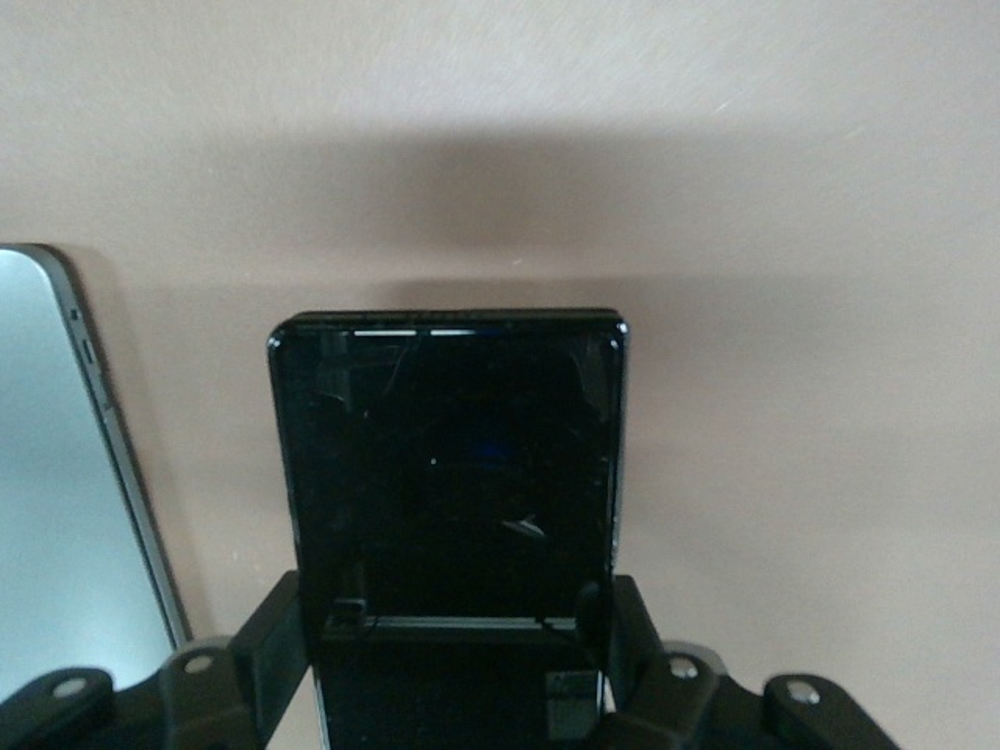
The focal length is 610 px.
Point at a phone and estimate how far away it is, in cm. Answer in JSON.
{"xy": [453, 438], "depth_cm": 11.9}
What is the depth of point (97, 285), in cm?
18.6
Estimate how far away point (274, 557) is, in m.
0.224
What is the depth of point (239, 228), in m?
0.176
